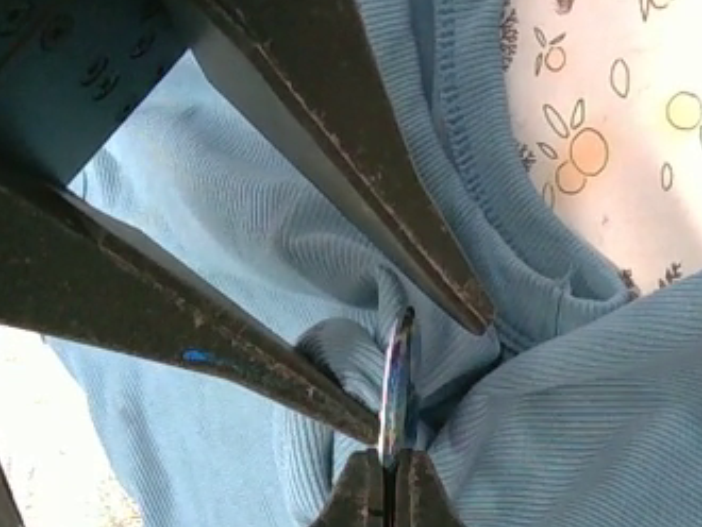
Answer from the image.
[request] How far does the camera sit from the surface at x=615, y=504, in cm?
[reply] It's roughly 19.6 centimetres from the lens.
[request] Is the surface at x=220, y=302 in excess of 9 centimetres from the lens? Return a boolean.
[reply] true
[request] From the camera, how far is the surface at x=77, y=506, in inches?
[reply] Approximately 14.4 inches.
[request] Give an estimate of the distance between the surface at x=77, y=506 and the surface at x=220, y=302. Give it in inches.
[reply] They're about 10.9 inches apart.
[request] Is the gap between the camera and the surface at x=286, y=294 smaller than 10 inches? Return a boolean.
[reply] true
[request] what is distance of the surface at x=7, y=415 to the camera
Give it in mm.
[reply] I'd say 401 millimetres.
